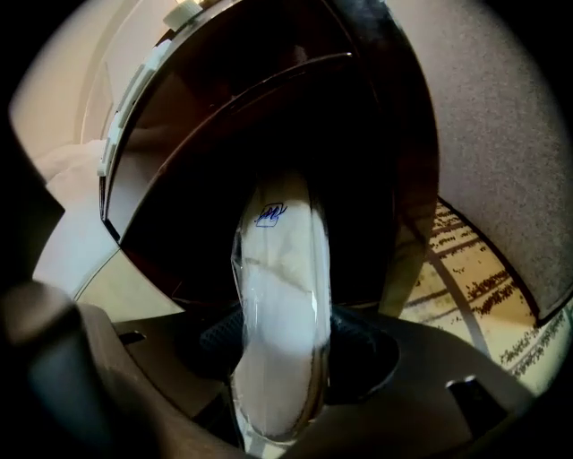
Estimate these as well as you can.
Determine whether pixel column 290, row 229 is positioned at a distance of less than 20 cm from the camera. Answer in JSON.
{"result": true}
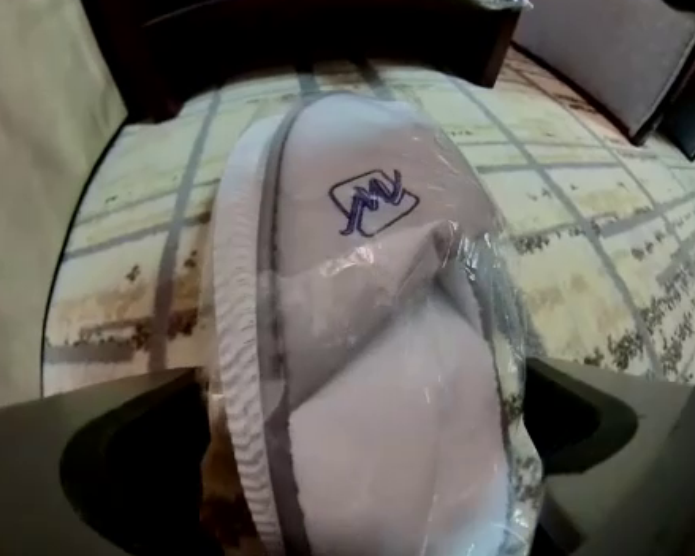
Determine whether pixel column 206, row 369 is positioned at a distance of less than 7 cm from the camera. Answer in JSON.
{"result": false}
